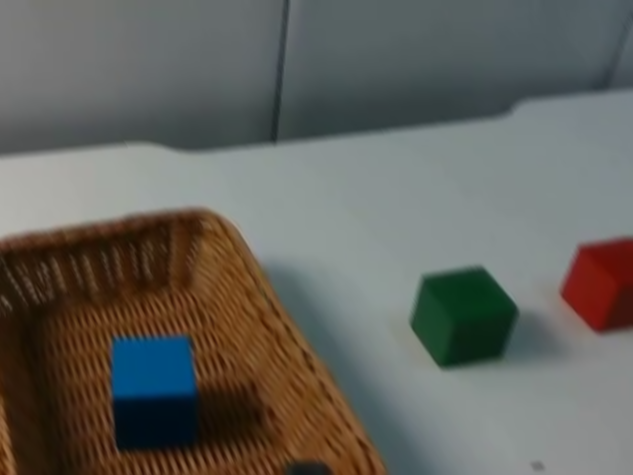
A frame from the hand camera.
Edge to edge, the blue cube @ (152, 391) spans 49 millimeters.
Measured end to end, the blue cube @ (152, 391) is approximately 69 millimeters.
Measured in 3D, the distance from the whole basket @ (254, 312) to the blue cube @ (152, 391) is 103 millimeters.
